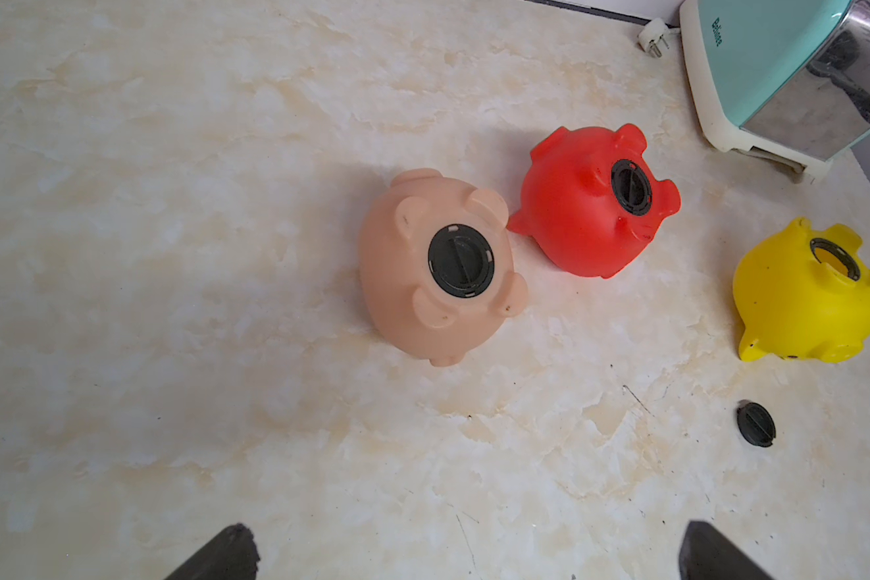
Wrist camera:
the red piggy bank width across (mm):
115
